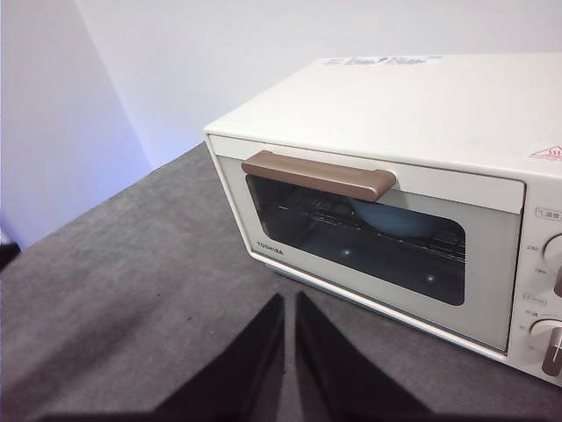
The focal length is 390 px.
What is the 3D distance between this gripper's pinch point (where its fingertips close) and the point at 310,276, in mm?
332

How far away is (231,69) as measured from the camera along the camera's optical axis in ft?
2.79

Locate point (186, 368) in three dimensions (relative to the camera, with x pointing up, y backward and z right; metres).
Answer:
(-0.167, -0.417, -0.106)

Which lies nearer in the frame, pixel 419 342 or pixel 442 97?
pixel 442 97

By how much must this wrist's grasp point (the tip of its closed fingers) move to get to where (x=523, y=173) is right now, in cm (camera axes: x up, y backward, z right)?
(5.0, -10.0, 13.1)

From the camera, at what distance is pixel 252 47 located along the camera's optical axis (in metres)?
0.79

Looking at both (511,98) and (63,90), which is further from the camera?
(63,90)

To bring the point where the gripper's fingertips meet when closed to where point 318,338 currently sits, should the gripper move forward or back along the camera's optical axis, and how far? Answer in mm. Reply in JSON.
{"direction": "back", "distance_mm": 32}

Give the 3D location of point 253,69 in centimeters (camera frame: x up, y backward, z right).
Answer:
(28.9, -81.9, -7.2)

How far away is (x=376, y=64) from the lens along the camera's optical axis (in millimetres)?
456

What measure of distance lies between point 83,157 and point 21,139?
0.475 ft

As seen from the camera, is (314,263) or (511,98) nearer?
(511,98)

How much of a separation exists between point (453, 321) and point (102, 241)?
563 mm

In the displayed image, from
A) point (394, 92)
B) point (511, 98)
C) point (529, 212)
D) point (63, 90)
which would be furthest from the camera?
point (63, 90)

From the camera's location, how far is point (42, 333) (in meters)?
0.51

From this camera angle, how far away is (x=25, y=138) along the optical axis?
98.9cm

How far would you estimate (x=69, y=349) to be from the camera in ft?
1.56

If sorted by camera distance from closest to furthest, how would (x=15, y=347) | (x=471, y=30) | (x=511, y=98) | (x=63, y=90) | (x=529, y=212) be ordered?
1. (x=529, y=212)
2. (x=511, y=98)
3. (x=15, y=347)
4. (x=471, y=30)
5. (x=63, y=90)

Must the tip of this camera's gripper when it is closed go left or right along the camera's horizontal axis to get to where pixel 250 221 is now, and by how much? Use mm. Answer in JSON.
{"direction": "left", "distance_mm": 45}

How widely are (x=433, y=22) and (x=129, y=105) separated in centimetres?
81.8

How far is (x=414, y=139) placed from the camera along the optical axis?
284 mm

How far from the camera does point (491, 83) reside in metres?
0.34

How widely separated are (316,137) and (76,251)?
20.38 inches

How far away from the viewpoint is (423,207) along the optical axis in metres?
0.28

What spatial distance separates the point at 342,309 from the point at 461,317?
13.8 centimetres

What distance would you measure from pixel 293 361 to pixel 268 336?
326 millimetres

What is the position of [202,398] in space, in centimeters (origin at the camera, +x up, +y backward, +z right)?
(-3.3, -7.0, -1.5)
